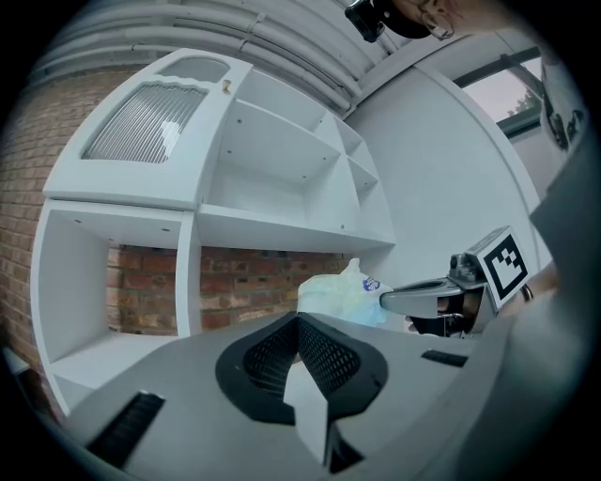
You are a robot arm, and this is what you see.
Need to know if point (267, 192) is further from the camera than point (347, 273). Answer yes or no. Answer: Yes
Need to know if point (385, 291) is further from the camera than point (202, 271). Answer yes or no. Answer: No
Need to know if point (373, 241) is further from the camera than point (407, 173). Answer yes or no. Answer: No
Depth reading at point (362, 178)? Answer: 589 mm
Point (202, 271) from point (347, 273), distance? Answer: 436 mm
